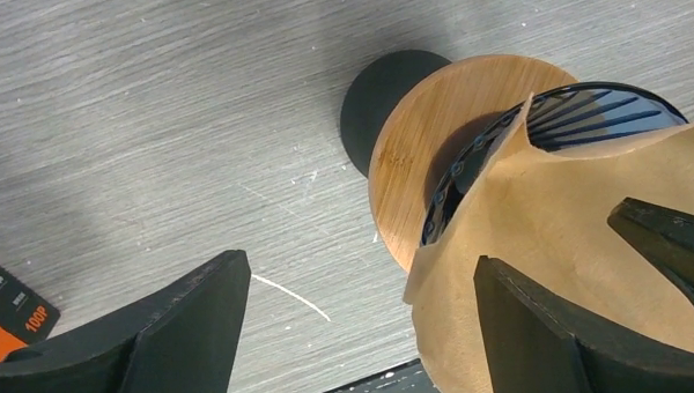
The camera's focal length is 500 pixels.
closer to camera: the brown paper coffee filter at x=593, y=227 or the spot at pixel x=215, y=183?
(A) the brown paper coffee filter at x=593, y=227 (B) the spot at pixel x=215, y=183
A
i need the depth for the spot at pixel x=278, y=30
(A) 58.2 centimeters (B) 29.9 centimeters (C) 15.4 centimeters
B
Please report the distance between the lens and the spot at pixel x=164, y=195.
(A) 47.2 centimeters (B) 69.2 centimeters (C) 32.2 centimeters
C
